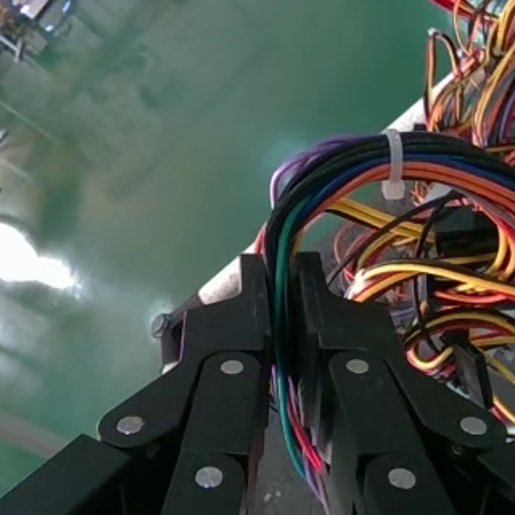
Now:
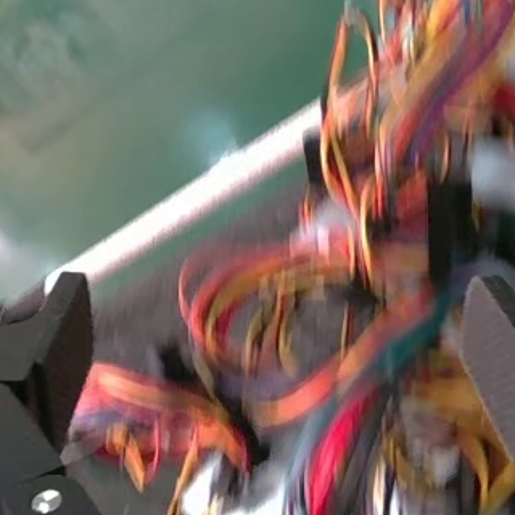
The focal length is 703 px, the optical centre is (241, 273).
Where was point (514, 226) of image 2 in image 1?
out of view
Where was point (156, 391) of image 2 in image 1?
hidden
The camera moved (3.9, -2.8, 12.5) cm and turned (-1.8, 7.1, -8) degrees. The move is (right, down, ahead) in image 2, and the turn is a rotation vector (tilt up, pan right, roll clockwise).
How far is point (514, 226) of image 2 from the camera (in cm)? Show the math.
Same point in image 1: out of view, so can't triangulate
Depth by eye: about 33.6 cm
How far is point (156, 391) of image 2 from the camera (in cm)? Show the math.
Same point in image 1: hidden, so can't triangulate
Depth by eye: about 32.9 cm
